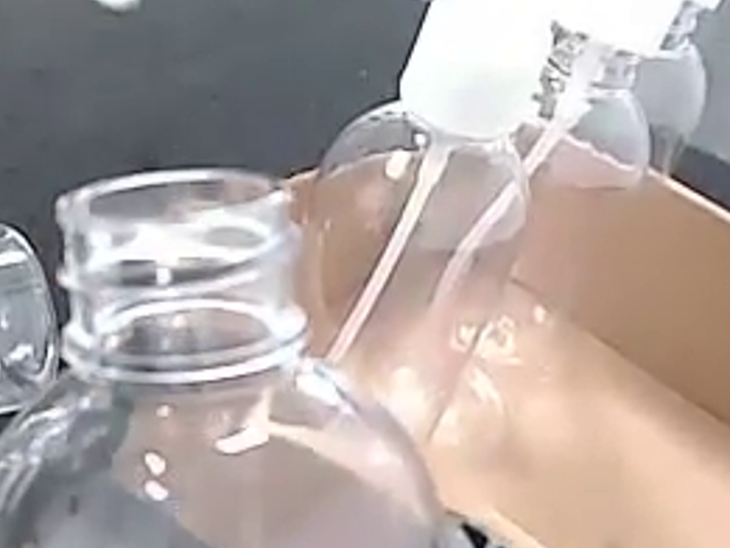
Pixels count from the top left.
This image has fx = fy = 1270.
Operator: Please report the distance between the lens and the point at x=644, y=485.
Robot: 31.5 cm
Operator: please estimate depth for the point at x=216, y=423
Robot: 10.3 cm
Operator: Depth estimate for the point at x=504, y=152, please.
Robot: 24.7 cm
